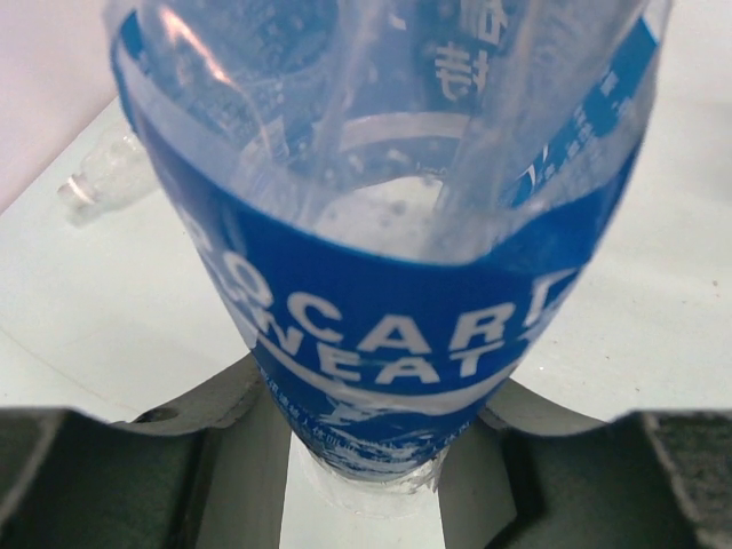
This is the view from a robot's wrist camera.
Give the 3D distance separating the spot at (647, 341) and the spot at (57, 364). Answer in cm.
46.4 centimetres
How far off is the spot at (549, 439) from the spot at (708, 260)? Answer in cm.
33.9 centimetres
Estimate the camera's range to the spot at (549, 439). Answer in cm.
5.0 centimetres
